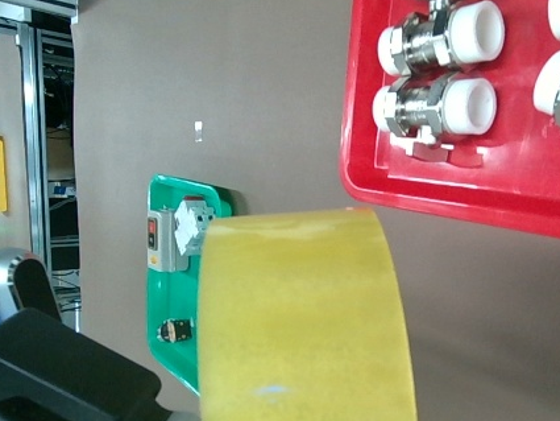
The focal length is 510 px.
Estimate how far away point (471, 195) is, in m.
0.417
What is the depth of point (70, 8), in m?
1.212
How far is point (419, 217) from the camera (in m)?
0.475
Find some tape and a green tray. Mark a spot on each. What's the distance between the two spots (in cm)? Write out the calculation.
Tape: pixel (308, 397), depth ≈ 12.5 cm
Green tray: pixel (170, 292), depth ≈ 88.0 cm
Gap in the image plane ≈ 29.8 cm
Depth gap = 88.0 - 12.5 = 75.5 cm
Straight-line distance = √(gap in the image plane² + depth gap²) = √(29.8² + 75.5²) = 81.2 cm
